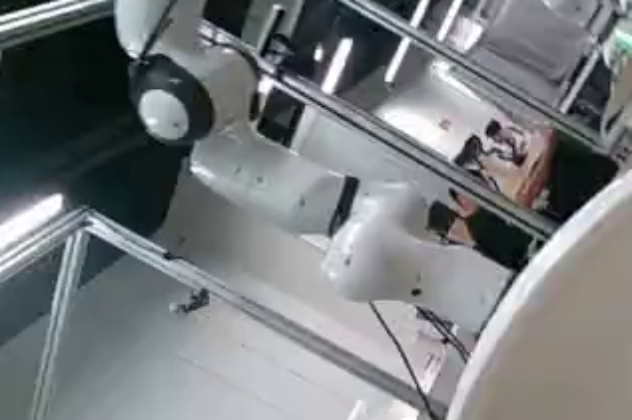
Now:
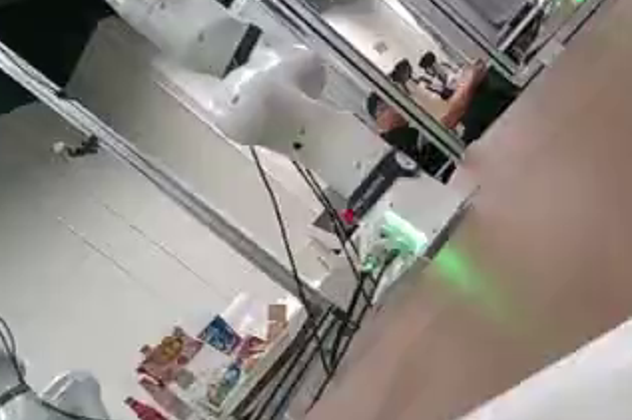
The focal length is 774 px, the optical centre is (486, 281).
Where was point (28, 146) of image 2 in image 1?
[139, 289]
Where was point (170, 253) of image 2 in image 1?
[283, 366]
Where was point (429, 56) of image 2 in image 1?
[494, 124]
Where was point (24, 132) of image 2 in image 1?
[133, 276]
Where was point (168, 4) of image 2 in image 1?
[265, 177]
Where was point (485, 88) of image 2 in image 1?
[563, 155]
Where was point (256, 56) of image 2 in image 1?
[357, 207]
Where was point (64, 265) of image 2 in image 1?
[188, 397]
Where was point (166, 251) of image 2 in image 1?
[279, 365]
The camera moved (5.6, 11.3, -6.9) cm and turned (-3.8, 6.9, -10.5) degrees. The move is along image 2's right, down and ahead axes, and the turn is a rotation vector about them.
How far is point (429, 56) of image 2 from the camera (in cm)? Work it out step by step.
Same point in image 1: (494, 124)
Lens distortion: small
Corrected for the turn = (494, 124) rotated by (3.8, -6.9, 10.5) degrees = (434, 65)
Parallax in y = 65 − 56 = 9 px, too small to triangulate
Depth by eye ≈ 671.6 cm
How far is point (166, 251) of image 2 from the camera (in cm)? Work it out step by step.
Same point in image 1: (279, 365)
Lens distortion: small
Corrected for the turn = (279, 365) rotated by (3.8, -6.9, 10.5) degrees = (169, 267)
Parallax in y = 267 − 251 = 16 px
Pixels from centre = 267 − 281 = -14 px
Depth = (focal length × move down − pixels from centre × move ahead) ÷ parallax = (774 × 11.3 − (-14) × (-6.9)) ÷ 16 = (8746.2 − 96.6) ÷ 16 = 8649.6 ÷ 16 = 540.6 cm
